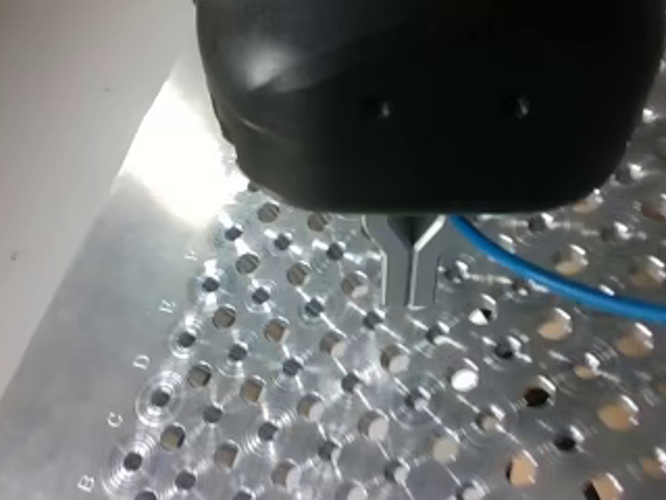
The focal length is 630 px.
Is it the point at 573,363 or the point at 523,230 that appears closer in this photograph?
the point at 573,363

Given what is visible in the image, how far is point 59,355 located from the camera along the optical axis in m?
0.223

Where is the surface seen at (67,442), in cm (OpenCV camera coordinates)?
(-8.5, 6.2, 20.6)

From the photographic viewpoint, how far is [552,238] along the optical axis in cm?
18.2

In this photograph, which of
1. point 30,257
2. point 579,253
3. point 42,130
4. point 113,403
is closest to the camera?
point 579,253

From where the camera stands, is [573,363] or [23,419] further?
[23,419]

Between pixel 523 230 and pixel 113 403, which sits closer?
pixel 523 230

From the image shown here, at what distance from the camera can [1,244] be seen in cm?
128.5

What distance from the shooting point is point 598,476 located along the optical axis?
0.498ft

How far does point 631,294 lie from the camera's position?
16.8 centimetres

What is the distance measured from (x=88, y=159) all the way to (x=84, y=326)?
3.857ft

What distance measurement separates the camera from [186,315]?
8.39 inches

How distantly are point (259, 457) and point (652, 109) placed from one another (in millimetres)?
156

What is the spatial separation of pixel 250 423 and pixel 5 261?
4.051ft

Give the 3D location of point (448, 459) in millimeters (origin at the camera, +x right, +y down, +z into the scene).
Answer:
(31, 55, 165)

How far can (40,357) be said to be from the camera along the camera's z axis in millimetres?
225

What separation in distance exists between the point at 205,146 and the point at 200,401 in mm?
99

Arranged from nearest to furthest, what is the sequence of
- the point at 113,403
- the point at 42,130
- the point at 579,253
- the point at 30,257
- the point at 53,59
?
the point at 579,253, the point at 113,403, the point at 30,257, the point at 42,130, the point at 53,59

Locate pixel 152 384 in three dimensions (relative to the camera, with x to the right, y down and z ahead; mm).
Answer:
(-58, 43, 205)

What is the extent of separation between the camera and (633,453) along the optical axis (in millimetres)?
151

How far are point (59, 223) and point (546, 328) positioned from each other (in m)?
1.234

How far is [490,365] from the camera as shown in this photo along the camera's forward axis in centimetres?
17.2

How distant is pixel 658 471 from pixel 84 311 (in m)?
0.187
